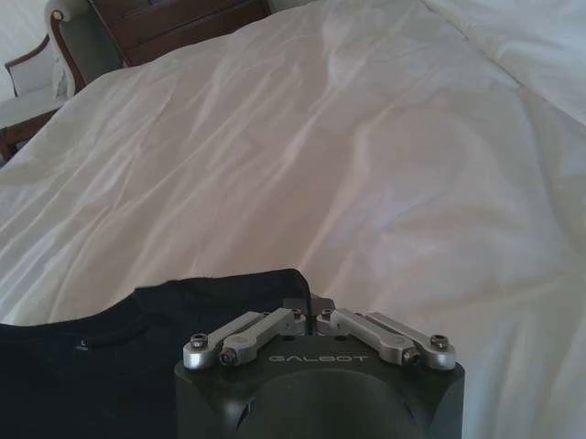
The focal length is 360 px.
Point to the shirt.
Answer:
(138,352)

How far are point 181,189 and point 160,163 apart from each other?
0.119 m

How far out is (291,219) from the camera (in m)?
0.408

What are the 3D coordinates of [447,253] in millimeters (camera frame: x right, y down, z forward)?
(137, 27, 309)

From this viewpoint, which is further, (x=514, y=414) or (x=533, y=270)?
(x=533, y=270)

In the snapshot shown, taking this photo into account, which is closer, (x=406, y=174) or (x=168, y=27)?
(x=406, y=174)

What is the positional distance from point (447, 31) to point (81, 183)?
0.712 metres

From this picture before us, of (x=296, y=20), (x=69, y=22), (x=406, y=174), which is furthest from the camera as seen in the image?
(x=69, y=22)

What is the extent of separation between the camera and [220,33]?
98.99 inches

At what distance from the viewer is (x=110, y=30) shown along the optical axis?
8.244ft

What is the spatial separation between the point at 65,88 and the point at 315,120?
2.772m

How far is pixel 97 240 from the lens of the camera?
493 millimetres

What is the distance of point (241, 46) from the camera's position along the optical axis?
0.978 m

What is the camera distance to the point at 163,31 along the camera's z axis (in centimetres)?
251.8

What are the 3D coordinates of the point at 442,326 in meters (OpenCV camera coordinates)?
(0.115, 0.077, 0.266)

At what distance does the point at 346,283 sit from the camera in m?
0.329

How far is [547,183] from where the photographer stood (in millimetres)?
330

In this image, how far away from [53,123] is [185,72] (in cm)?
42.4
